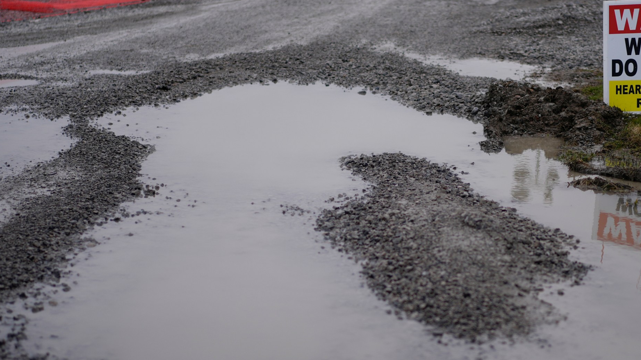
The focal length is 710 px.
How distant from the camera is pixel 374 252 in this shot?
15.0 feet

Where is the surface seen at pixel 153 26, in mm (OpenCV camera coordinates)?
(-3069, -2829, 13164)

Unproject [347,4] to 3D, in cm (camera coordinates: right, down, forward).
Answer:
(58, -371, 1484)

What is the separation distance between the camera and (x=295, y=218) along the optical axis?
526cm

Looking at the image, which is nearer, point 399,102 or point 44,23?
point 399,102

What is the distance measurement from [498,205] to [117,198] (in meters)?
2.93

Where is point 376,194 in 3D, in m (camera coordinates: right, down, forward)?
(0.44, 0.11, 5.56)

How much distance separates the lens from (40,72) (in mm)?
10008

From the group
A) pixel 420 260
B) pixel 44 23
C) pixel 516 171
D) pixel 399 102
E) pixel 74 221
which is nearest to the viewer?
pixel 420 260

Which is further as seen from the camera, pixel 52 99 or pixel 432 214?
pixel 52 99

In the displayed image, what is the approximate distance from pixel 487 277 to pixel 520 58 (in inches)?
273

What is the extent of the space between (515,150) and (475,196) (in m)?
1.43

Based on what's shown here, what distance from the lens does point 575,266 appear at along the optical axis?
435 centimetres

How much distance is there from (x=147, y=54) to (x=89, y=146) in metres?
4.39

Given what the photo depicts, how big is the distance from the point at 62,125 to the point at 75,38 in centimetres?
525

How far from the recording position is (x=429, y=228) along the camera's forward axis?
15.5 ft

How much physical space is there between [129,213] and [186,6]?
11.0 metres

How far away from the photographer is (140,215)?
5.35 meters

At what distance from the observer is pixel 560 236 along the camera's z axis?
476 cm

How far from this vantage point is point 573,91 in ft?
27.4

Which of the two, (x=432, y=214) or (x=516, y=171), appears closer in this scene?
(x=432, y=214)

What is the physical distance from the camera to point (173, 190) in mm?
5844

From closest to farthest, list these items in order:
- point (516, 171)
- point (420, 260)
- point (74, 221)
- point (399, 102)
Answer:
1. point (420, 260)
2. point (74, 221)
3. point (516, 171)
4. point (399, 102)
